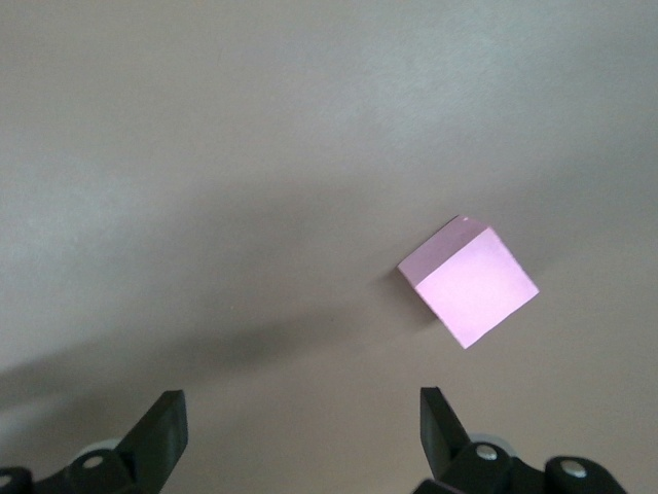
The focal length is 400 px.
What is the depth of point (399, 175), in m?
0.303
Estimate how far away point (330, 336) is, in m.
0.334
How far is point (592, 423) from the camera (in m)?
0.356
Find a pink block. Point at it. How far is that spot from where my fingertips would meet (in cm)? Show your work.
Where the fingertips would meet: at (305, 393), depth ≈ 16.4 cm
Pink block: at (465, 273), depth ≈ 26.4 cm
Forward = object depth − fingertip depth = 26.4 − 16.4 = 10.0 cm
Right of the fingertips ≈ 10.0 cm
Down from the fingertips ≈ -4.3 cm
Straight-line distance = √(forward² + right² + down²) = √(10.0² + 10.0² + (-4.3)²) = 14.8 cm
